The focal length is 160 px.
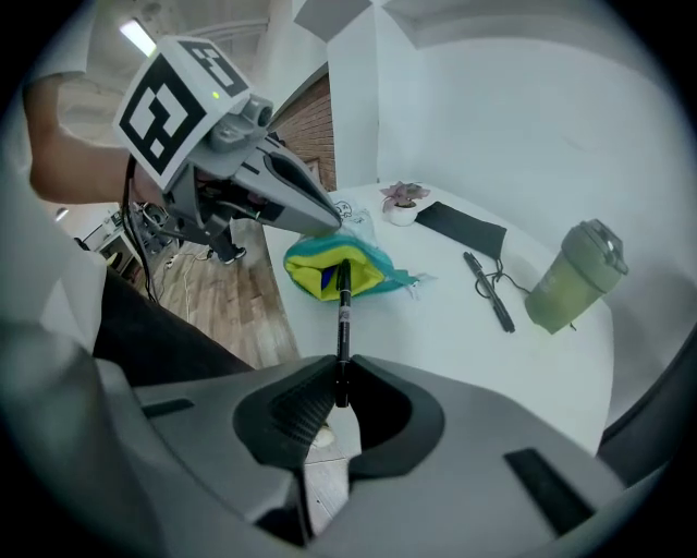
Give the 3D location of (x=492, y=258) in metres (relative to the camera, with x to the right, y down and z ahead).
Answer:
(0.267, -0.030, 0.243)

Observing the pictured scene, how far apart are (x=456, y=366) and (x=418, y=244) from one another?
0.675 ft

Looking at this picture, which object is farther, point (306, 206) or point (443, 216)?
point (443, 216)

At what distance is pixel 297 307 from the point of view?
0.194 meters

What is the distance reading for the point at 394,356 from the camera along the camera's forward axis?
15.1 centimetres

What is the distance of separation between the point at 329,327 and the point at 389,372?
105mm

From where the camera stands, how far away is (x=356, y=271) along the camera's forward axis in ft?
0.582

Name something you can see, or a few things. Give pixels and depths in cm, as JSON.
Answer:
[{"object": "slim black pen", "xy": [343, 316], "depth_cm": 13.3}]

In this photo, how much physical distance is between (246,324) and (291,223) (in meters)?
1.179

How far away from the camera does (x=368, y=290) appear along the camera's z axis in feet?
0.656

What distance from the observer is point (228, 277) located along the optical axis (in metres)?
1.367

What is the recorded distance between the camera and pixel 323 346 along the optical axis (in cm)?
16.1

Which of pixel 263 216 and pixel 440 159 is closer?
pixel 263 216

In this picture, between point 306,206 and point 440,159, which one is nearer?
point 306,206

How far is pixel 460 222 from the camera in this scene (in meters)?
0.321

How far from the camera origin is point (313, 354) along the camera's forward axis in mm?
153

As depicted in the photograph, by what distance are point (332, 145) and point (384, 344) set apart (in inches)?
59.63

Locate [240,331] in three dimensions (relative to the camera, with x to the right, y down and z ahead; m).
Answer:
(-0.739, 0.391, 0.983)
